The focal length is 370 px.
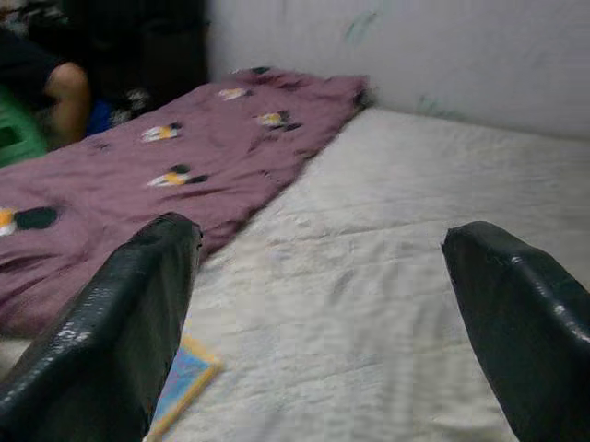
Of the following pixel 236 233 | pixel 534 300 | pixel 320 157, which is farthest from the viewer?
pixel 320 157

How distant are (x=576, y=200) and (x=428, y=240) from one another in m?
0.440

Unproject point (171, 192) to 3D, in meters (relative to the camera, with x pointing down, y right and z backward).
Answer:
(-0.059, -0.285, -0.848)

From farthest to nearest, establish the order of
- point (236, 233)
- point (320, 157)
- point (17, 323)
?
1. point (320, 157)
2. point (236, 233)
3. point (17, 323)

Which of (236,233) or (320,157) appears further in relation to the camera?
(320,157)

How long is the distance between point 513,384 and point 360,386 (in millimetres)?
454

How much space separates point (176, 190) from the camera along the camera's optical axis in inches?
33.91

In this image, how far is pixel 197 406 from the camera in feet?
1.519

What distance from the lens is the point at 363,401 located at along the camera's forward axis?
468 mm

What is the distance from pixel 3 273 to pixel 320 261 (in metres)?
0.500

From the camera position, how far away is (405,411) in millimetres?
458

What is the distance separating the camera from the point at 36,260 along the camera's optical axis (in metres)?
0.588

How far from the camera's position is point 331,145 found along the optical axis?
1142 millimetres

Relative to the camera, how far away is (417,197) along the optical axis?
89.0 cm

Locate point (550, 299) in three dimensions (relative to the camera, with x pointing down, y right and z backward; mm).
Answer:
(14, 43, -63)

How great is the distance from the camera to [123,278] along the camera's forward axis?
6.5 centimetres

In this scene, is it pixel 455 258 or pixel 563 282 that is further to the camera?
pixel 455 258

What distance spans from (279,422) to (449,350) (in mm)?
260

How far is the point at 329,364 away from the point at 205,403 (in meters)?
0.170

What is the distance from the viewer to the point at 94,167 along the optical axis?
96.1cm

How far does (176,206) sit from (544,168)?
38.54 inches

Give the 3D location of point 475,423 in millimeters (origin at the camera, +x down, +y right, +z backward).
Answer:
(201, 176, -367)

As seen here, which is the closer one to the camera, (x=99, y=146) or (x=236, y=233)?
(x=236, y=233)
